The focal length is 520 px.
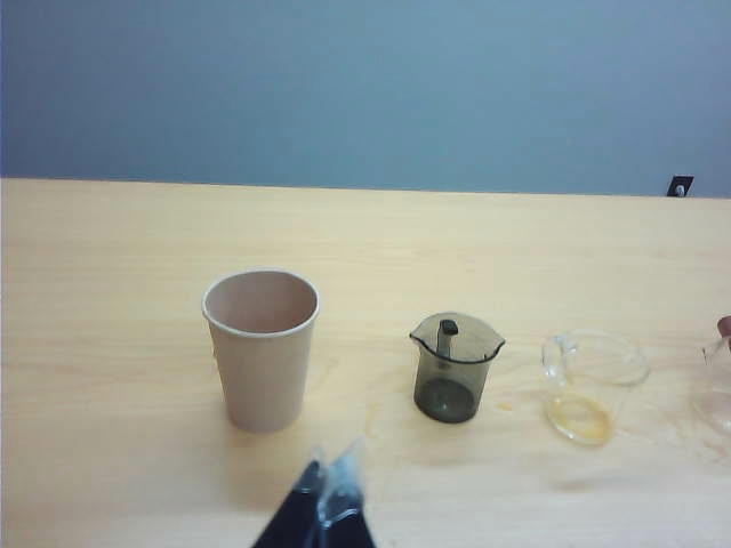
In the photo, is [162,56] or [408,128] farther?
[408,128]

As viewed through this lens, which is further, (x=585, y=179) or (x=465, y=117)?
(x=585, y=179)

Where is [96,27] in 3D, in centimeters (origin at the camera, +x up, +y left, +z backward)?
(61.5, 69.2, -129.1)

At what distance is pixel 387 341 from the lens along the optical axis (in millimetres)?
455

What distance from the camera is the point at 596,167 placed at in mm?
1923

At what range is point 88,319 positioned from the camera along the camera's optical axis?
44.5 cm

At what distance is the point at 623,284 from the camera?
577 mm

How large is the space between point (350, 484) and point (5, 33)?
1.472 metres

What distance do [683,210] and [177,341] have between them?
736mm

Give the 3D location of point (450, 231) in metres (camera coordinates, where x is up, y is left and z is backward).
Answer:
(0.056, -0.095, -0.656)

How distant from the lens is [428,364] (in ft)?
1.180

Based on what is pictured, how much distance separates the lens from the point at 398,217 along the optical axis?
0.677 m

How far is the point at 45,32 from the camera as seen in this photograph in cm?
127.3

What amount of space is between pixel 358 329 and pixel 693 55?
1878 millimetres

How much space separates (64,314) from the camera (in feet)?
1.466

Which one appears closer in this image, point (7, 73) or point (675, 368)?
point (675, 368)

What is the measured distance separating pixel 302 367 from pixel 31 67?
139.6 cm

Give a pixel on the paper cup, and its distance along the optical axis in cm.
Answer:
[262,348], 30.6 cm
